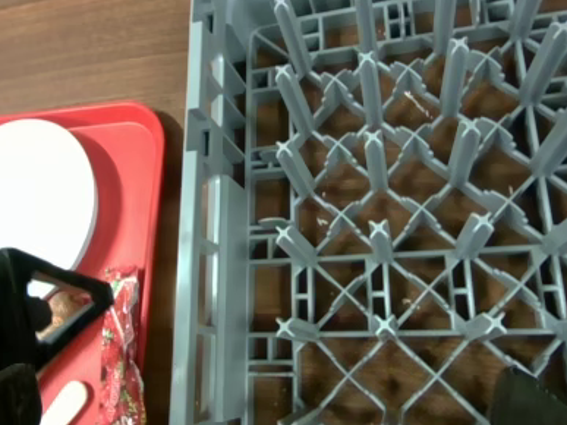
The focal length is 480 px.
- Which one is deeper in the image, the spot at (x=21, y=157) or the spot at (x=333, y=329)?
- the spot at (x=21, y=157)
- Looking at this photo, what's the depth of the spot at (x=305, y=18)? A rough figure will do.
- 40 cm
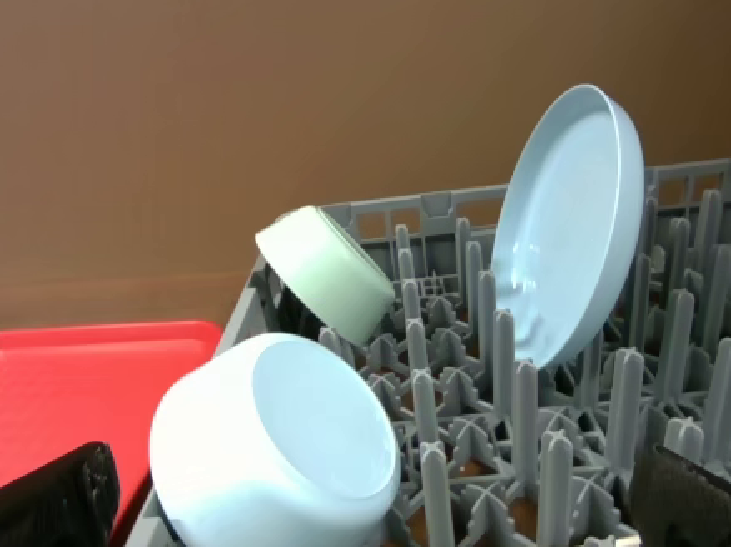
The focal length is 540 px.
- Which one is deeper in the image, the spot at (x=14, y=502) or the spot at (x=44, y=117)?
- the spot at (x=44, y=117)
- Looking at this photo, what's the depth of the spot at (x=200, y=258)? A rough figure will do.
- 67 cm
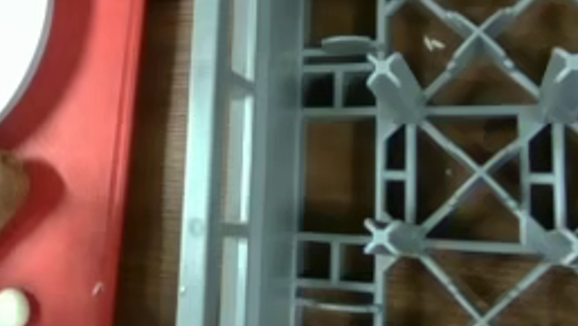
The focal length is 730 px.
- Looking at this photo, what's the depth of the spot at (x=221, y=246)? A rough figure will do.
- 24 cm
